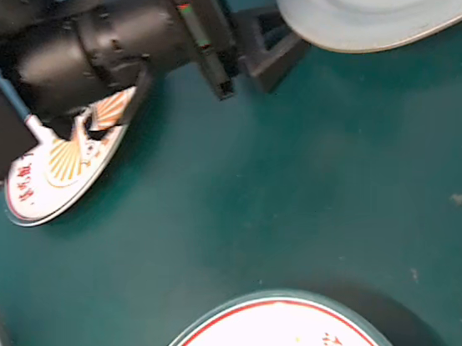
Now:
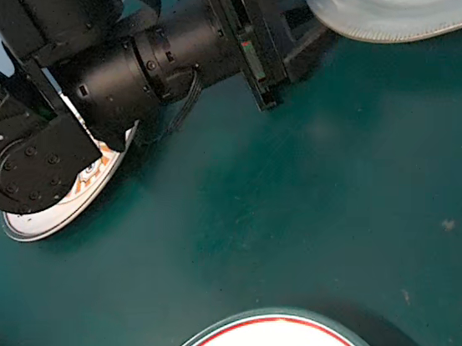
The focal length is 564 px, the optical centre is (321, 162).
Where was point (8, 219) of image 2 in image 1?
[12, 204]
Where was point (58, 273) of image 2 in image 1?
[63, 256]
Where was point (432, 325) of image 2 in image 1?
[442, 305]
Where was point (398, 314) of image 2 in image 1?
[407, 294]
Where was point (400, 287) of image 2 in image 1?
[408, 265]
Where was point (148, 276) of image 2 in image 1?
[151, 258]
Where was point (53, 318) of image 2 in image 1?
[59, 302]
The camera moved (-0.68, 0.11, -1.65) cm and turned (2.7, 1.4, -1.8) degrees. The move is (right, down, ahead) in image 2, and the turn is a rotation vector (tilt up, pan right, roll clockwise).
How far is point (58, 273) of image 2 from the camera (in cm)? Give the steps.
Same point in image 1: (63, 256)
Lens distortion: small, but non-square pixels can throw off triangulation
Estimated depth: about 45.7 cm
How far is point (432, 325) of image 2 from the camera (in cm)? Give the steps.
Same point in image 1: (442, 305)
Lens distortion: small, but non-square pixels can throw off triangulation
Estimated depth: about 26.8 cm
